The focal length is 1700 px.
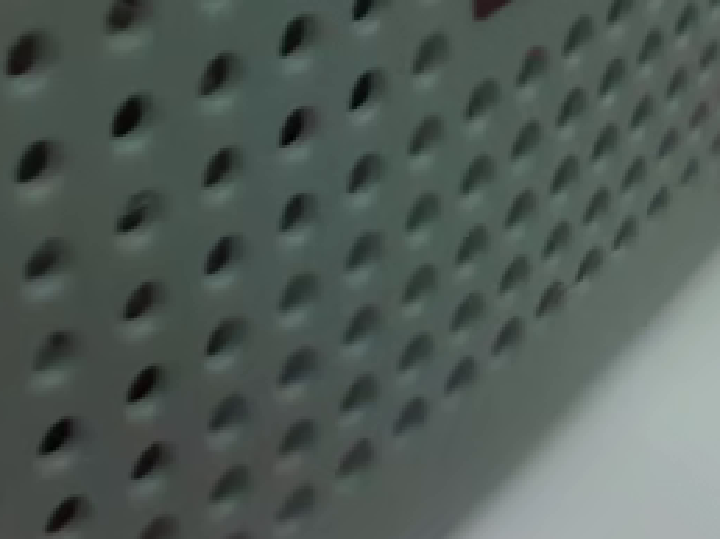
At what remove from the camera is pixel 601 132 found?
0.726 ft

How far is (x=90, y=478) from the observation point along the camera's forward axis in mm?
167

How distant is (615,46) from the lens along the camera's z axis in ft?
0.71

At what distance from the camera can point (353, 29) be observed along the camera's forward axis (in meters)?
0.17

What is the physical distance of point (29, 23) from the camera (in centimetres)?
13.5

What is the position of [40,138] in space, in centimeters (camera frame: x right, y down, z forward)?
(-2.6, -1.1, 14.1)

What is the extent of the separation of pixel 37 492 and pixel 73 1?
4.9 cm

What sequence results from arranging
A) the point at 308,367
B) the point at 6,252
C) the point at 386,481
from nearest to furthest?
the point at 6,252
the point at 308,367
the point at 386,481

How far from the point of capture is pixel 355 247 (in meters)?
0.19

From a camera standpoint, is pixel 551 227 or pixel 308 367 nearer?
pixel 308 367

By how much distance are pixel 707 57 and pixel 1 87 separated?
0.452 feet

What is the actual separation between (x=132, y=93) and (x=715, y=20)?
0.391ft

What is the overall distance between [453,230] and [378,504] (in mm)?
39

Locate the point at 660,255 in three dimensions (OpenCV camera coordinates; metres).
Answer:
(0.047, -0.002, 0.264)

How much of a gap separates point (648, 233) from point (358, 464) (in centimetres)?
6.8

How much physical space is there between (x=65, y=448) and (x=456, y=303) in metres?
0.06

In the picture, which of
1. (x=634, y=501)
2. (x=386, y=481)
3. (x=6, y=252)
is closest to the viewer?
(x=6, y=252)

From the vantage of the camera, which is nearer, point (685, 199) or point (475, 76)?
point (475, 76)

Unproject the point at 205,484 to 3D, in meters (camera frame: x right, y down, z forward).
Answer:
(-0.016, 0.023, 0.182)

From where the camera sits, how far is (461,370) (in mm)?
219

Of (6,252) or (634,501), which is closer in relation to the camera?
(6,252)

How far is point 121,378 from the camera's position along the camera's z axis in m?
0.16

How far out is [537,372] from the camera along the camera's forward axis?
0.24 meters
